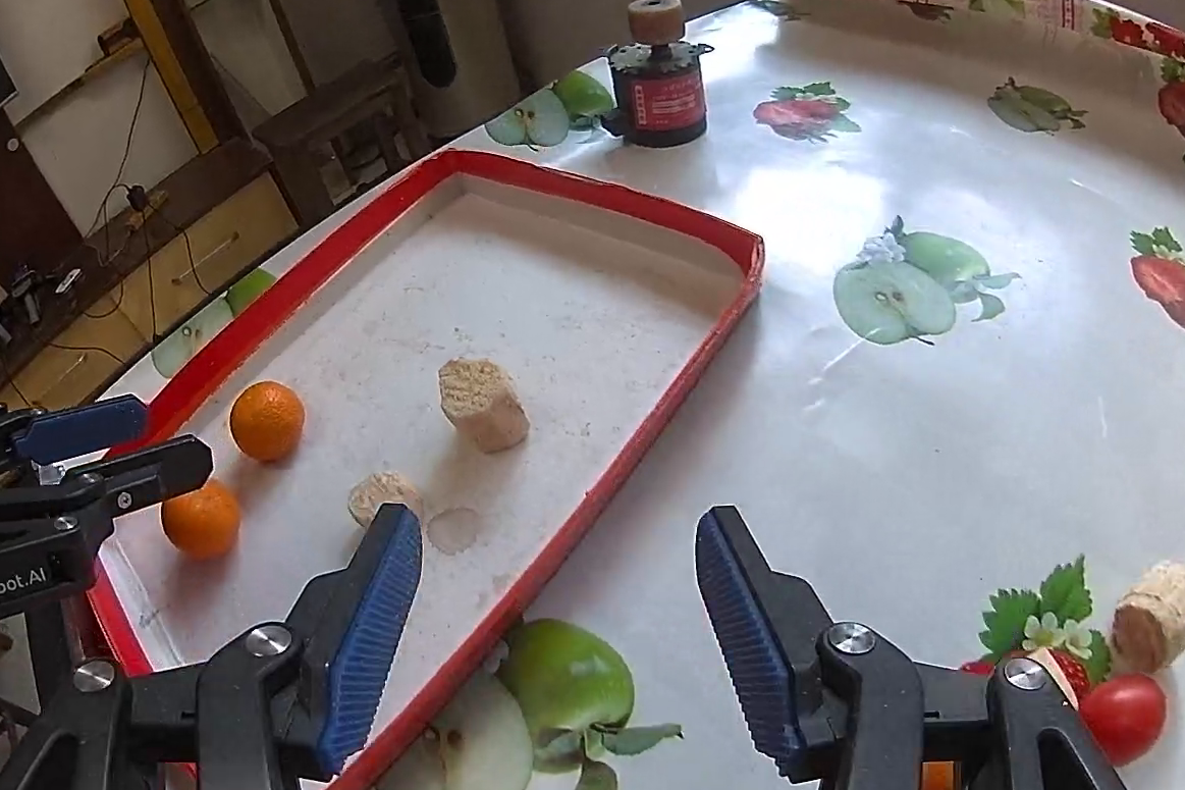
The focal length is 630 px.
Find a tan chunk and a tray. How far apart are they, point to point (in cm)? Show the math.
Tan chunk: pixel (478, 392), depth ≈ 22.9 cm
Tray: pixel (602, 292), depth ≈ 29.3 cm
Gap across the image ≈ 6.7 cm
Depth gap = 29.3 - 22.9 = 6.4 cm
Total distance = √(gap across the image² + depth gap²) = √(6.7² + 6.4²) = 9.3 cm
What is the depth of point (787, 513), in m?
0.205
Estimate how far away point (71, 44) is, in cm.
131.0
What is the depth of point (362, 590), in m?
0.090
